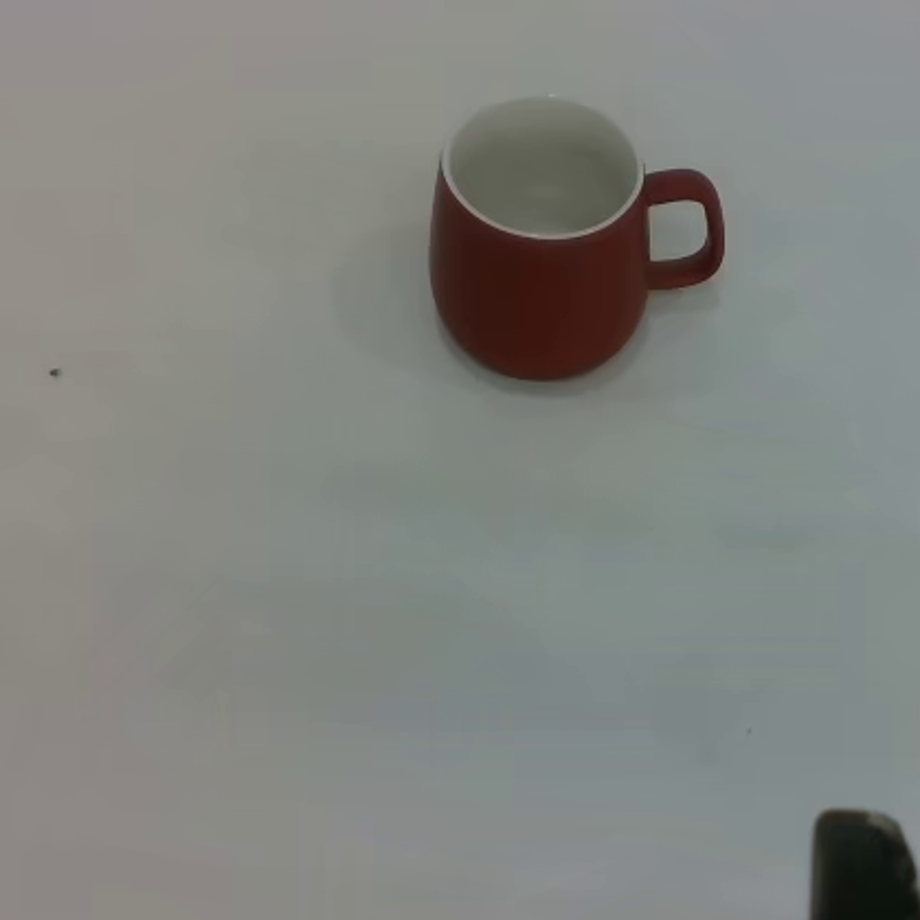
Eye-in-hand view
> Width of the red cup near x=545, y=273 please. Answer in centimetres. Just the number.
10.0
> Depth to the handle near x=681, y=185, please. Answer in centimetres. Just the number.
56.9
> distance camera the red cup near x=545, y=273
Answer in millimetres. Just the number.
521
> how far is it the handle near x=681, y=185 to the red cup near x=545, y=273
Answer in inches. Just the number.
3.4
